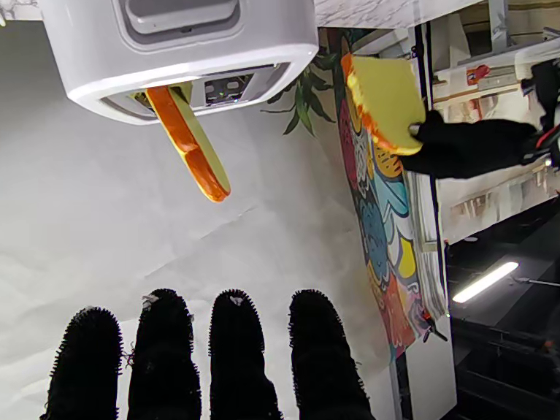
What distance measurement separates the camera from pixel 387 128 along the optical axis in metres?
0.479

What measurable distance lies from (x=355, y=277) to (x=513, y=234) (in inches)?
192.12

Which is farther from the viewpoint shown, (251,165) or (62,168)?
(251,165)

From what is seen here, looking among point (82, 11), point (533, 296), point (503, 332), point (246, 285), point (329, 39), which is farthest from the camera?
point (533, 296)

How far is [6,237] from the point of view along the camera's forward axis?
23.72 inches

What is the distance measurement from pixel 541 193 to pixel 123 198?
12.572 ft

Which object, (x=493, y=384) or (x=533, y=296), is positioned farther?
(x=533, y=296)

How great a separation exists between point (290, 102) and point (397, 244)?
642 mm

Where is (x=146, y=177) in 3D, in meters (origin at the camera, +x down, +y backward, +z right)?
(-0.061, -0.751, -0.256)

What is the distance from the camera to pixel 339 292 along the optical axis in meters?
1.110

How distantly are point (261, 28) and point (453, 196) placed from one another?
110.37 inches

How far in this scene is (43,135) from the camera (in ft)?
2.115

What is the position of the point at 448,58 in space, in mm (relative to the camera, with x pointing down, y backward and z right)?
(-958, -2676, 1067)

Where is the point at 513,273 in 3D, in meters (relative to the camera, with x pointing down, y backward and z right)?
(0.715, -4.577, 2.589)

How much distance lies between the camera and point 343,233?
1160mm

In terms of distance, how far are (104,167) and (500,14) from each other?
2716 millimetres

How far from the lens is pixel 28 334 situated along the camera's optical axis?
0.617 meters

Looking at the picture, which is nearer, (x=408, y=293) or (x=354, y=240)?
(x=354, y=240)

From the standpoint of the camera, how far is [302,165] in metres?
1.047

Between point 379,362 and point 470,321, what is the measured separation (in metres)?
3.081

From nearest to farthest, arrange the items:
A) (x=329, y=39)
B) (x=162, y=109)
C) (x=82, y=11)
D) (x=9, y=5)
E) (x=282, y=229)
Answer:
1. (x=82, y=11)
2. (x=162, y=109)
3. (x=9, y=5)
4. (x=282, y=229)
5. (x=329, y=39)

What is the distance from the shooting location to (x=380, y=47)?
1.349 m

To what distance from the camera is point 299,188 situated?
102.8 centimetres
